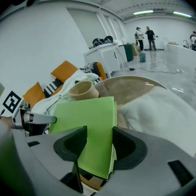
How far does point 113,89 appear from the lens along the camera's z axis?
37.9cm

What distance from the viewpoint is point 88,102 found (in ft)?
0.468

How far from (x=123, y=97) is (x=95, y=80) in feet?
1.792

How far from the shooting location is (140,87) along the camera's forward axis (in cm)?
29.2

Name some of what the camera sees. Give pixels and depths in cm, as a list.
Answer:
- book [87,114]: 12.9 cm

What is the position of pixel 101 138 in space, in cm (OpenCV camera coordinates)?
(0.8, 8.1, 10.2)

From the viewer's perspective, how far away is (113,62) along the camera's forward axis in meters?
1.033

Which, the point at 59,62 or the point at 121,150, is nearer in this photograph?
the point at 121,150

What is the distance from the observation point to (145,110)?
116mm

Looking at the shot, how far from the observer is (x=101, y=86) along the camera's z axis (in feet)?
1.428

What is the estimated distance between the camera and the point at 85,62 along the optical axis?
4.213ft

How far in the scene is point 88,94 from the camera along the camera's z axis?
0.886ft

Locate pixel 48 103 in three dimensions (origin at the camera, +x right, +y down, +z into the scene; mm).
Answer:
(-695, 70, 670)

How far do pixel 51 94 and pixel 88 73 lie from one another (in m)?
0.713

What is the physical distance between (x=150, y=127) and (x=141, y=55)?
238.5 cm

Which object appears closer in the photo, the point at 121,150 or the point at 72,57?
the point at 121,150

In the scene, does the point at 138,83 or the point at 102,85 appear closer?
the point at 138,83

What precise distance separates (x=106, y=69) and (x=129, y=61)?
1.462 m
